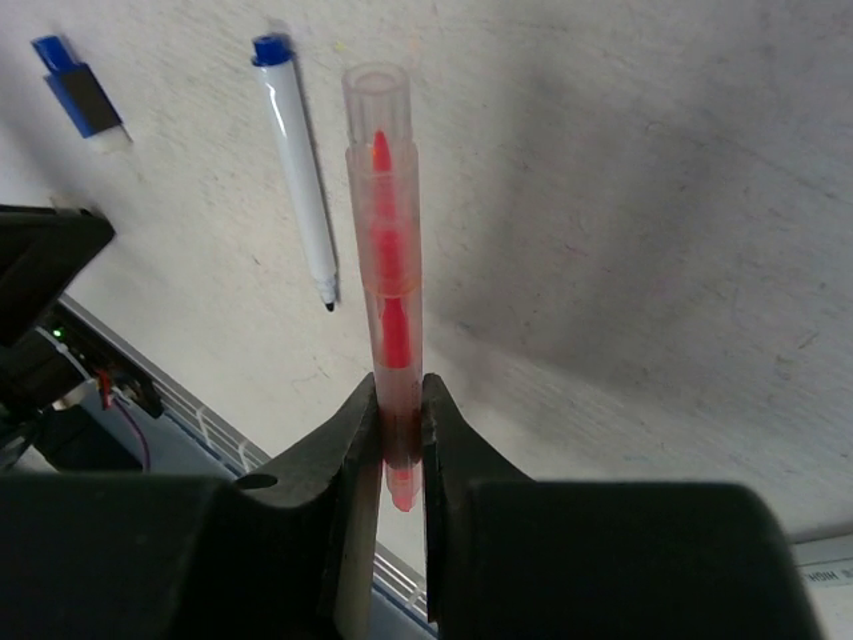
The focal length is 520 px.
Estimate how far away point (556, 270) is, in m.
0.12
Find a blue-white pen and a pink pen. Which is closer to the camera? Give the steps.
Blue-white pen: pixel (273, 56), depth ≈ 12.6 cm
Pink pen: pixel (380, 154), depth ≈ 9.4 cm
Compare the depths: 9.4 < 12.6
Answer: pink pen
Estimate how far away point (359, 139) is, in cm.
9.4
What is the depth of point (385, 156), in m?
0.09
